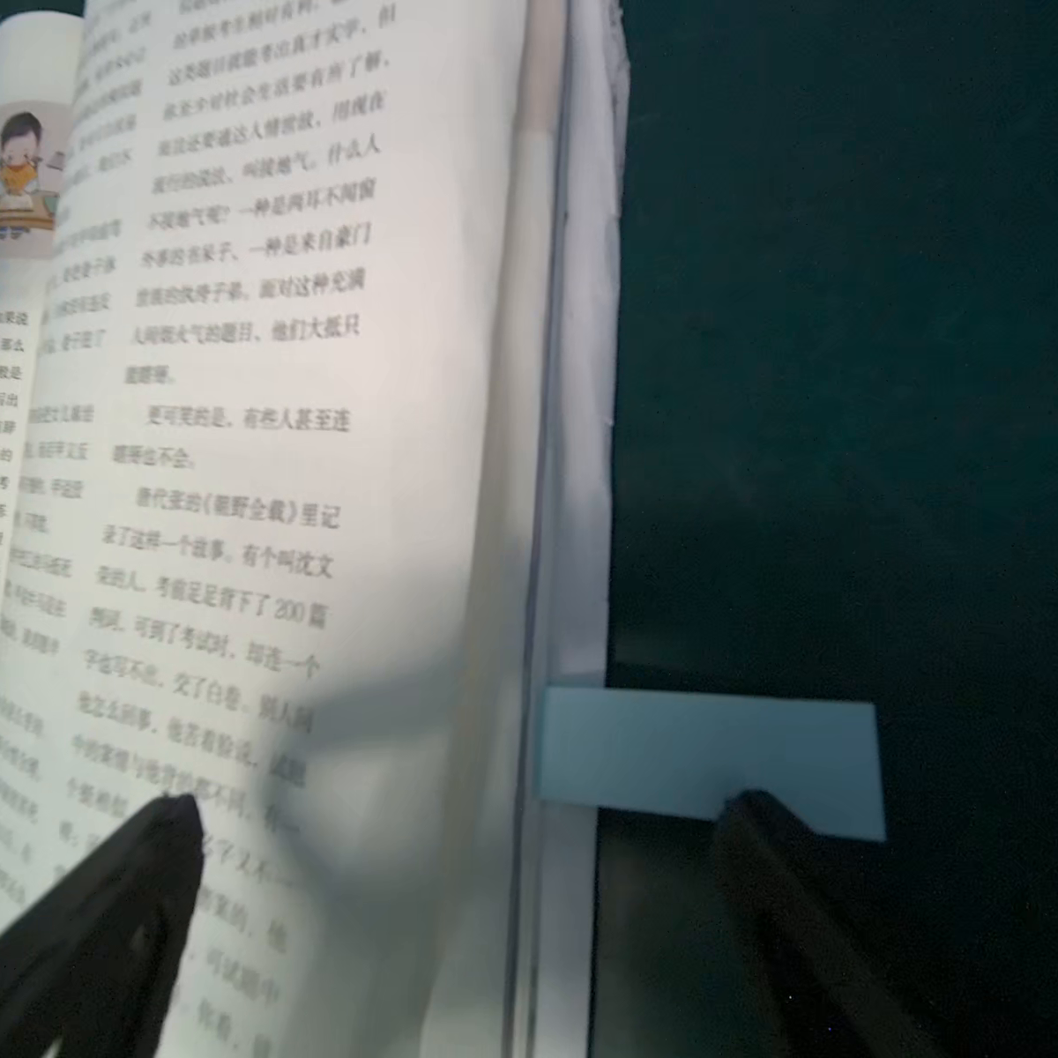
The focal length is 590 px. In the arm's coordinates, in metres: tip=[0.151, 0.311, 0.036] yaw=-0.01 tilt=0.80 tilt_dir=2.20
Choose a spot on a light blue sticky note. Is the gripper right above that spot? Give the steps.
Light blue sticky note: at (644, 751)
Going straight down, the gripper lands at: (513, 805)
Error right in the image ≈ 0.025 m
Error up in the image ≈ 0.011 m
Image right, in the arm's axes = (cos(yaw), sin(yaw)) = (cos(-0.01), sin(-0.01)) = (1.000, -0.010)
Image up, in the arm's axes = (-sin(yaw), cos(yaw)) = (0.010, 1.000)
Move = error right × image right + error up × image up = 0.025 × (1.000, -0.010) + 0.011 × (0.010, 1.000) = (0.025, 0.011) m
New position = tip + move = (0.151, 0.311) + (0.025, 0.011) = (0.176, 0.322) m
Length of the move = √(0.025² + 0.011²) = 0.027 m
Lined up (within 0.02 m)? 0.027 ≥ 0.02, so no
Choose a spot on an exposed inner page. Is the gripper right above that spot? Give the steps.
Exposed inner page: at (232, 648)
Going straight down, the gripper lands at: (513, 805)
Error right in the image ≈ -0.049 m
Error up in the image ≈ 0.027 m
Image right, in the arm's axes = (cos(yaw), sin(yaw)) = (cos(-0.01), sin(-0.01)) = (1.000, -0.010)
Image up, in the arm's axes = (-sin(yaw), cos(yaw)) = (0.010, 1.000)
Move = error right × image right + error up × image up = -0.049 × (1.000, -0.010) + 0.027 × (0.010, 1.000) = (-0.049, 0.027) m
New position = tip + move = (0.151, 0.311) + (-0.049, 0.027) = (0.102, 0.338) m
Length of the move = √((-0.049)² + 0.027²) = 0.056 m
Lined up (within 0.02 m)? 0.056 ≥ 0.02, so no
